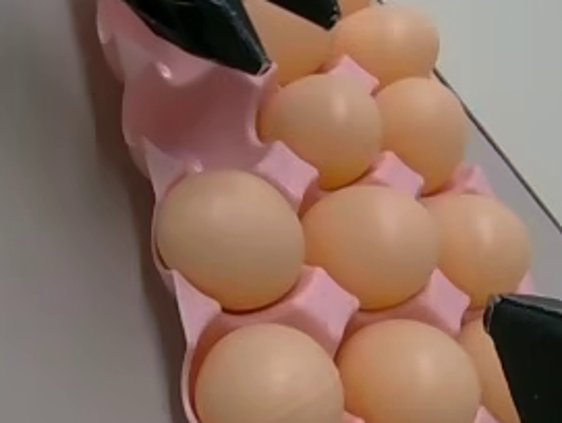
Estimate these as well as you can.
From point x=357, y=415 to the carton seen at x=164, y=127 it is 10.8 cm.
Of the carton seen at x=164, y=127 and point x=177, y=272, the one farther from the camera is the carton seen at x=164, y=127.
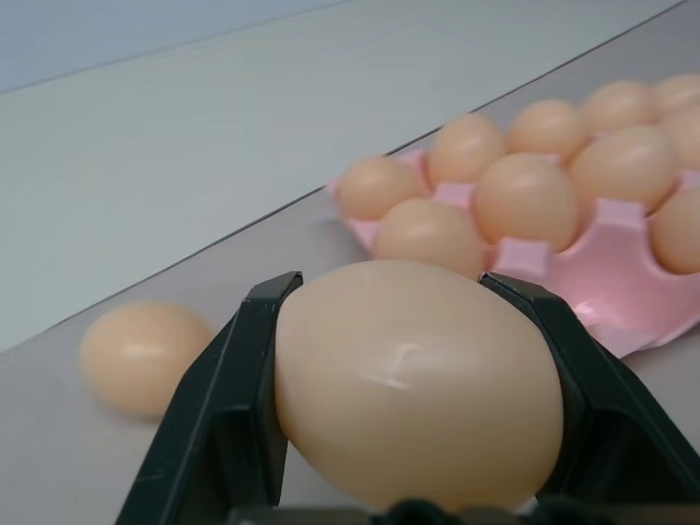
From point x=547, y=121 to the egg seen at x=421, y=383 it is 18.5 cm.
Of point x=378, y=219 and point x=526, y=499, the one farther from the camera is point x=378, y=219.
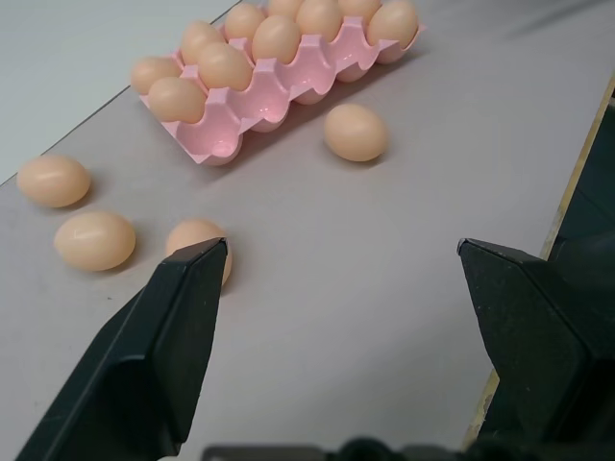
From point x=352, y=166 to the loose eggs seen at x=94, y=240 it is 17.6 cm.
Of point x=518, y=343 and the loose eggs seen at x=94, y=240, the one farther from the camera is the loose eggs seen at x=94, y=240.
